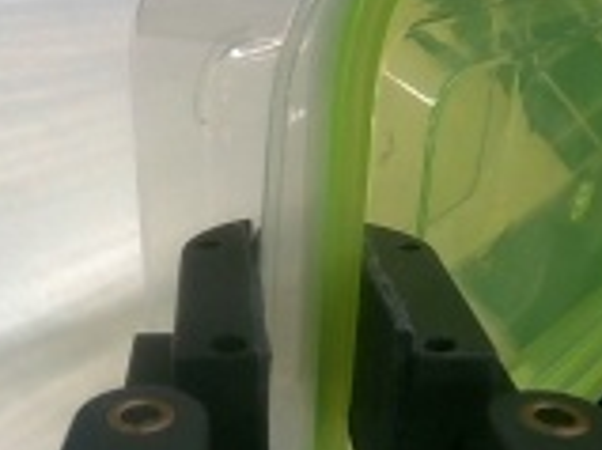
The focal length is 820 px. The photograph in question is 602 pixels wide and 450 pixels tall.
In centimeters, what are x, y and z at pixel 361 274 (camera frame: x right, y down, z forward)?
(0.7, 0.6, 10.1)

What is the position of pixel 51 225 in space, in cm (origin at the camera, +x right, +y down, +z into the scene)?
(-11.9, 0.0, 38.5)

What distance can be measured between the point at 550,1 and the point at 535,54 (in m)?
0.011

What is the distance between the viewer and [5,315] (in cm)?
36.4

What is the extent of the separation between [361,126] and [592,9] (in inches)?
4.11

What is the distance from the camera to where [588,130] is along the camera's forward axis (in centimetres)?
19.6

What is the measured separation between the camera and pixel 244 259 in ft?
0.340

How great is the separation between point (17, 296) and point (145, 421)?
1.054ft

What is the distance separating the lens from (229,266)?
10.1 cm

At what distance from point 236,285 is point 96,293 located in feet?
1.056

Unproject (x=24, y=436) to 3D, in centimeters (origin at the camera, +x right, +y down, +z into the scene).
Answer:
(-11.9, 9.1, 33.8)

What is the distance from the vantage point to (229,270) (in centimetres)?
10.0

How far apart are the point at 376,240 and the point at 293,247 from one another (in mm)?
13

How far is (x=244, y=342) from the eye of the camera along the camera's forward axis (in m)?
0.083

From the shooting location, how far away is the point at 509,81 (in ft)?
0.583

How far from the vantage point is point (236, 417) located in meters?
0.080

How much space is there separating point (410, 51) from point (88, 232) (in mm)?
271

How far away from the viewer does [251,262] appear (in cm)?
10.3
